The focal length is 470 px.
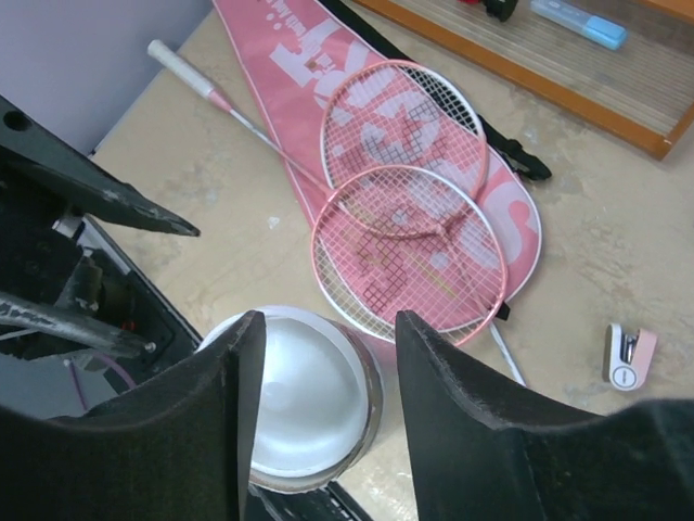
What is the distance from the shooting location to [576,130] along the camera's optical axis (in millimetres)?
557

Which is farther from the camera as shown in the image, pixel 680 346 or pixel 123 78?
pixel 123 78

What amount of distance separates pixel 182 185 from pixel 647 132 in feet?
1.95

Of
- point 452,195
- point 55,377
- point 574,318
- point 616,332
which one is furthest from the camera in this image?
point 55,377

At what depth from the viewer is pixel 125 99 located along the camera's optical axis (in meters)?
0.79

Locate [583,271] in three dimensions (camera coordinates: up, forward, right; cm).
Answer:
(-1.3, 52.0, 25.9)

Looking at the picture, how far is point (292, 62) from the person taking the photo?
67.0cm

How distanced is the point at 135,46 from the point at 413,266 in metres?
0.57

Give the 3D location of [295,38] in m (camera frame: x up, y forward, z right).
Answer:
(0.316, 0.672, -0.074)

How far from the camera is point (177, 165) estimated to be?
2.301 feet

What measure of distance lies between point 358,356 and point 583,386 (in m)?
0.42

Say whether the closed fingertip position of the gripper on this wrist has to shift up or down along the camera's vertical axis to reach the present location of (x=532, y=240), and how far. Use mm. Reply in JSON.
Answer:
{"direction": "up", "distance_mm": 40}

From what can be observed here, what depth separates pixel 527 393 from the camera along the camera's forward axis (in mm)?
83

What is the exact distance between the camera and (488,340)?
52.9 cm

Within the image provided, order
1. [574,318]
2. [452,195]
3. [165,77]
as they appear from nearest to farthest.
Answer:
[574,318] < [452,195] < [165,77]

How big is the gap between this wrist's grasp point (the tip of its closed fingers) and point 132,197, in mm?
103

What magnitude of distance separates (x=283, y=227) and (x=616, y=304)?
0.40 metres

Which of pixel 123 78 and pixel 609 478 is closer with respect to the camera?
pixel 609 478

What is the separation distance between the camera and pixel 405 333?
12.8 cm

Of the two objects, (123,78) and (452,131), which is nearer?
(452,131)

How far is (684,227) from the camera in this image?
50.4 cm

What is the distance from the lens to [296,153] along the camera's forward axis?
2.100ft

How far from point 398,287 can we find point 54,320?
0.41 m

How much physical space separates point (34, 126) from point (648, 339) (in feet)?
1.73

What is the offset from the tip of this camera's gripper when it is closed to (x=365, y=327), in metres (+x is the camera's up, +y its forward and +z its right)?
(-0.060, 0.400, 0.027)

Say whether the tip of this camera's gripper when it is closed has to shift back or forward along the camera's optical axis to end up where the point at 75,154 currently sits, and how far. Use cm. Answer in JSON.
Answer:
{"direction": "forward", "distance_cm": 3.9}

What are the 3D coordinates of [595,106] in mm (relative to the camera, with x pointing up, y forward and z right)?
(172, 535, 279)
